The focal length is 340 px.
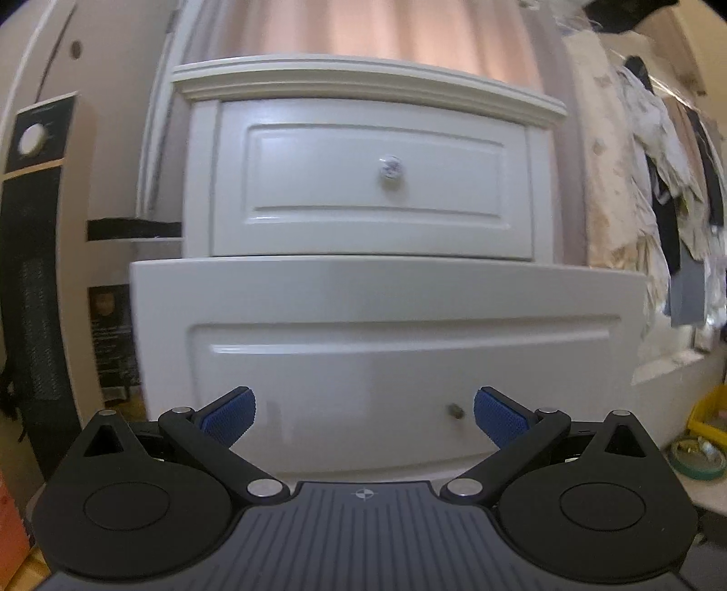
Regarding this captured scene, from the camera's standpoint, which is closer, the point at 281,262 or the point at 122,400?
the point at 281,262

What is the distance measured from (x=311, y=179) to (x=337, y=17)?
2.900ft

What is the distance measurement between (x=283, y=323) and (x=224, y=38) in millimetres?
1000

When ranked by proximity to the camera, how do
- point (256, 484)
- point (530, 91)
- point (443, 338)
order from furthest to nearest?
point (530, 91) → point (443, 338) → point (256, 484)

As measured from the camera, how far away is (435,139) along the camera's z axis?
1.246ft

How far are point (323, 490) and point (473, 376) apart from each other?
0.176 meters

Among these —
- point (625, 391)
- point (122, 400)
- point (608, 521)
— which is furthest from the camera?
point (122, 400)

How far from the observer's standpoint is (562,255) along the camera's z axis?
93.9cm

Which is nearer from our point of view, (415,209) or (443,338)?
(443,338)

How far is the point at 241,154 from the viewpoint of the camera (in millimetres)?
348

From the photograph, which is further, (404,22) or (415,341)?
(404,22)

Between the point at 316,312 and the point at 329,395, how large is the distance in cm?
5.2

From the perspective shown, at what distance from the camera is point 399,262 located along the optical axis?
0.196 meters

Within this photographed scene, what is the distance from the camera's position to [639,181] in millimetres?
839

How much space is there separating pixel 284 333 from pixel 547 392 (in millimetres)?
199

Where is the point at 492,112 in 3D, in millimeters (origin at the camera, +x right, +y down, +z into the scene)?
(174, -262, 376)

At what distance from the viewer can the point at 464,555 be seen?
42 millimetres

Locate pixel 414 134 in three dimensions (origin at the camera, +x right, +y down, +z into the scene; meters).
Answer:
(0.064, -0.213, 0.375)

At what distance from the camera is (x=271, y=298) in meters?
0.189

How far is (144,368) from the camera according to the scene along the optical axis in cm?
18.0

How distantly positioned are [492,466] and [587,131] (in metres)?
1.236

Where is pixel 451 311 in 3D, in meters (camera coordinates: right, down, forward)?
(0.055, 0.002, 0.206)

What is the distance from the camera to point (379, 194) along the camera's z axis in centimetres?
37.9
